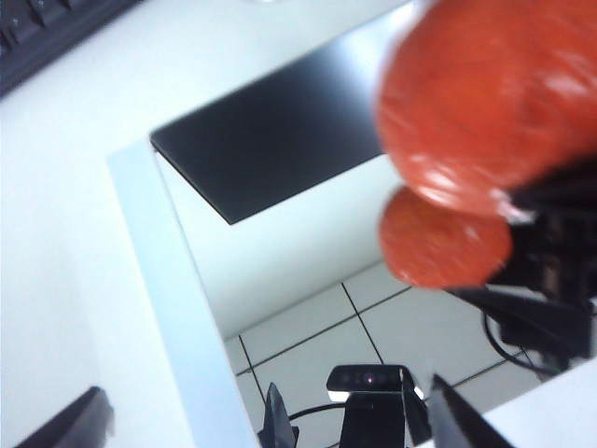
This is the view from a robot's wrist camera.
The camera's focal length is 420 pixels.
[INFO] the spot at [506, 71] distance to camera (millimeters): 102
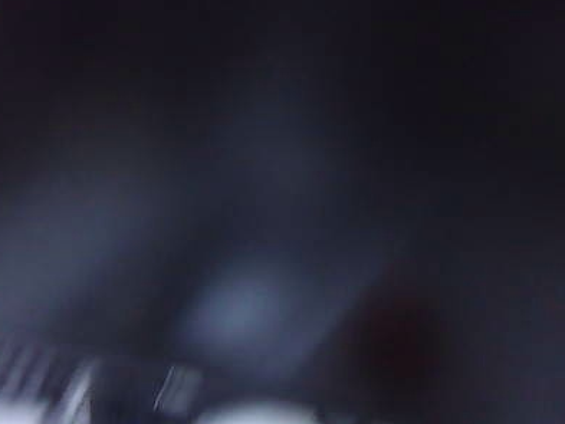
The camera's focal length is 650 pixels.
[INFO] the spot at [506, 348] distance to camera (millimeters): 288
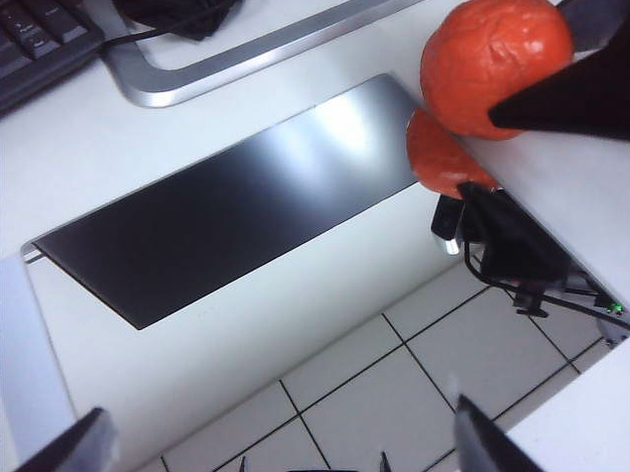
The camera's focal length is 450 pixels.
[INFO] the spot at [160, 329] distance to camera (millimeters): 215
